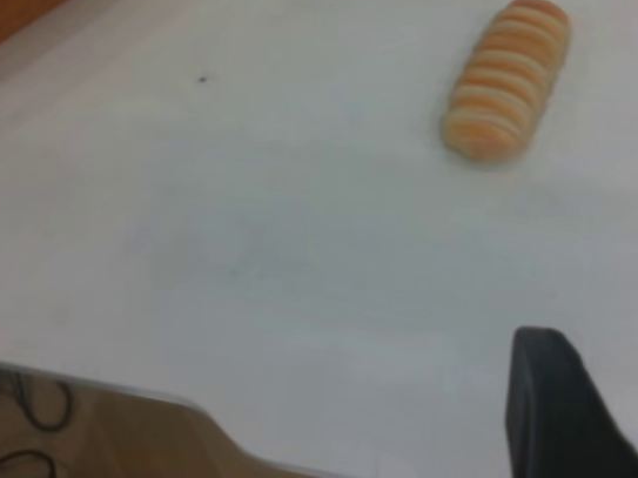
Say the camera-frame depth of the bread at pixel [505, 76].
About 49.1 centimeters
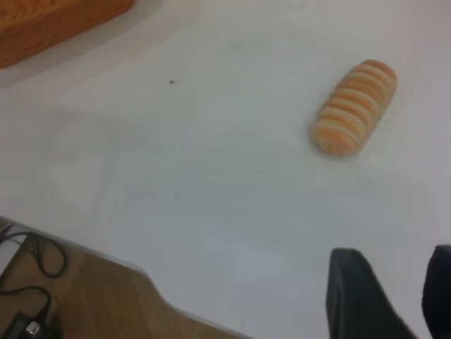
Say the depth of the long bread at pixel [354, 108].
About 48.7 centimeters
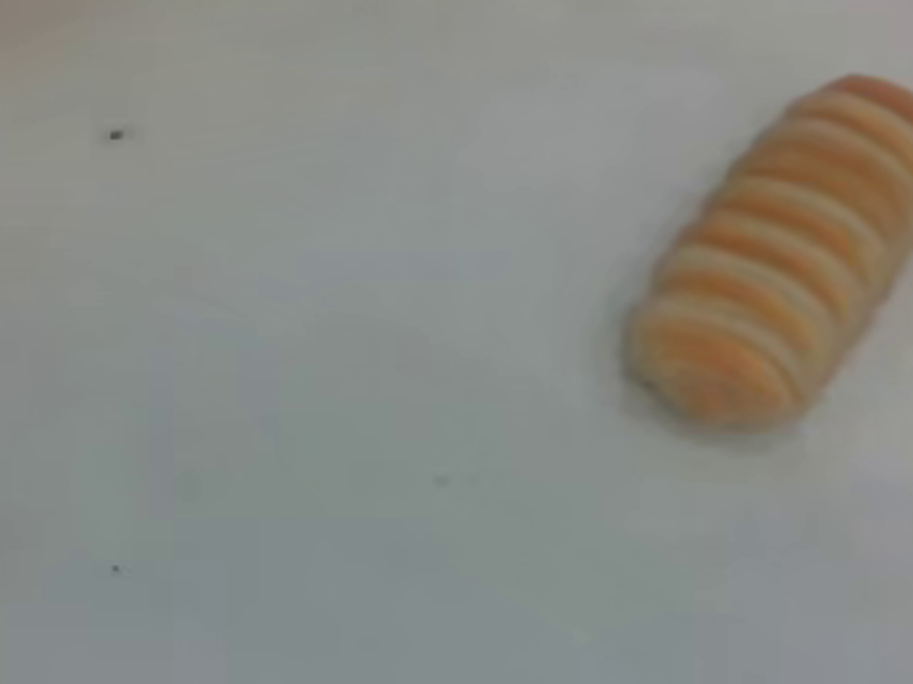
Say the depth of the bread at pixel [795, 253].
About 48.8 centimeters
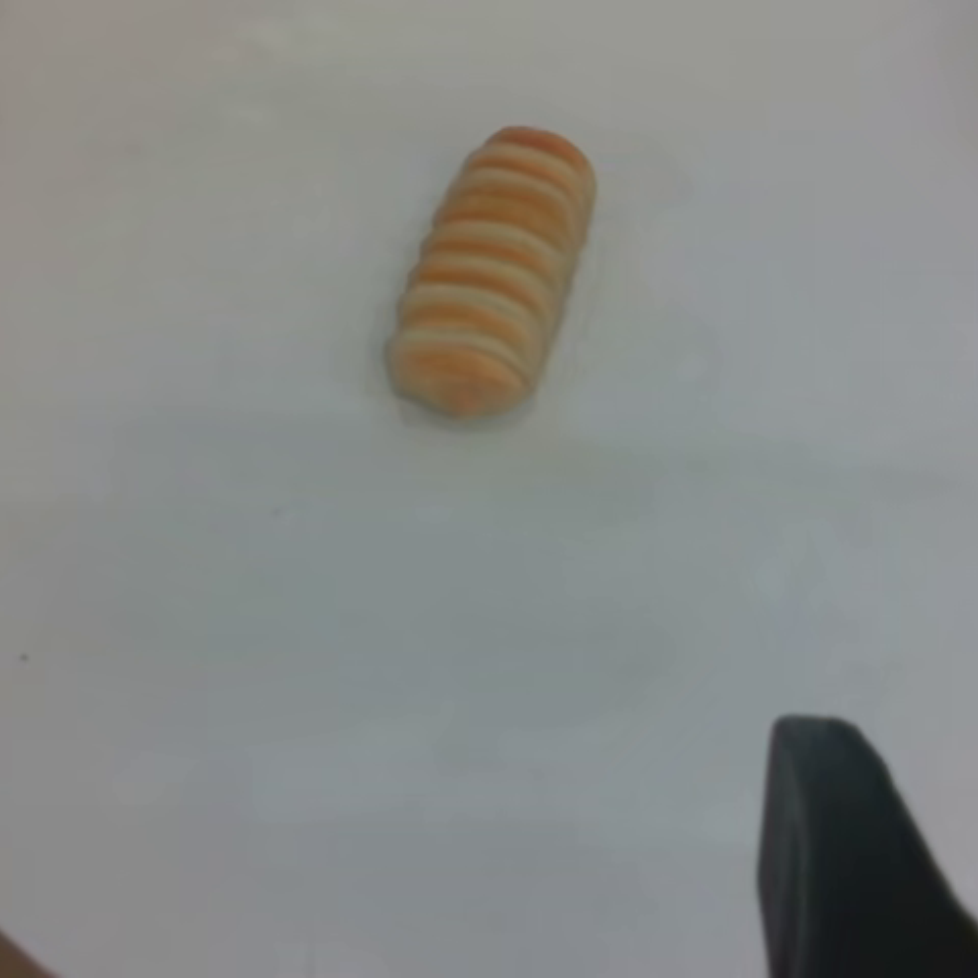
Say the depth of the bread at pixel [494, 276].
About 49.0 centimeters
